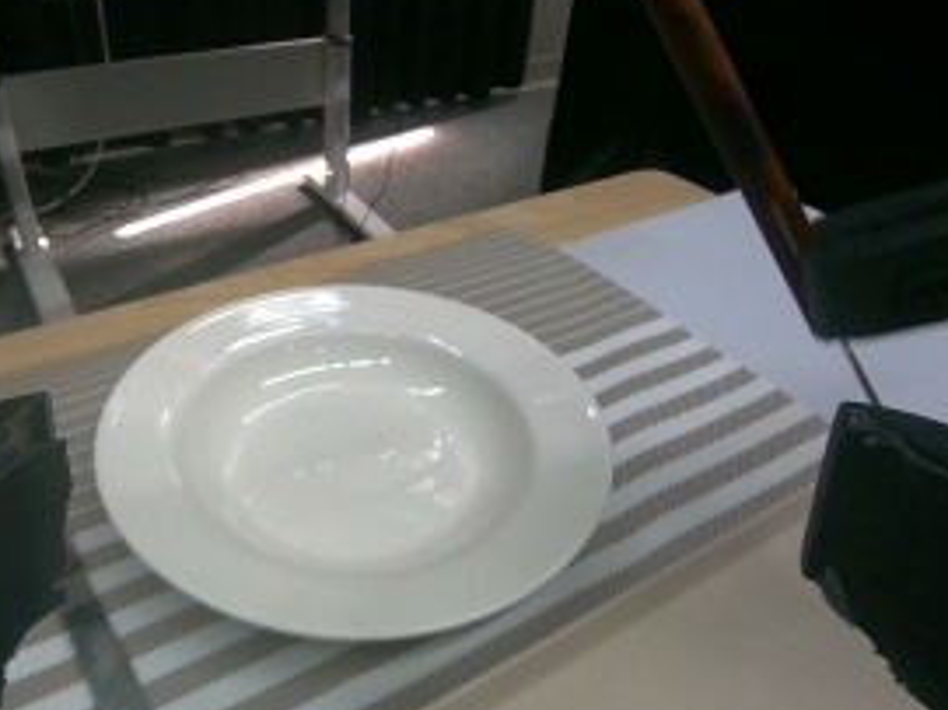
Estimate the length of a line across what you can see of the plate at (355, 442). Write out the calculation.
Real span ≈ 20.5 cm
Edge pixels: (96, 463), (610, 463)
Apparent span = 610 − 96 = 514 px
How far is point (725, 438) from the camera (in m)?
0.375
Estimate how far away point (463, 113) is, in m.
2.506
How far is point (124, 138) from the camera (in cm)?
211.4
